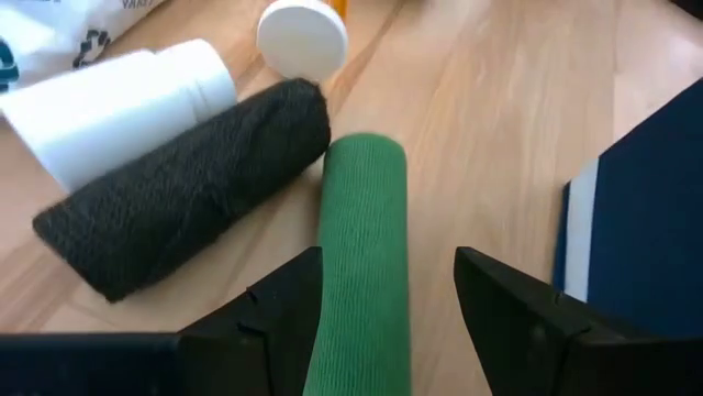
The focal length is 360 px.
Question: For the white cylinder at (122, 105) and the black roll at (188, 191), which is farther from the gripper's fingertips?
Answer: the white cylinder

Question: Which direction, right or left, would a robot push the white cylinder at (122, 105) to get it to the green roll at (363, 242)?
Answer: right

Question: Ignoring left and right, is the green roll at (363, 242) up or down from the white cylinder at (122, 105) in the picture?
Answer: down

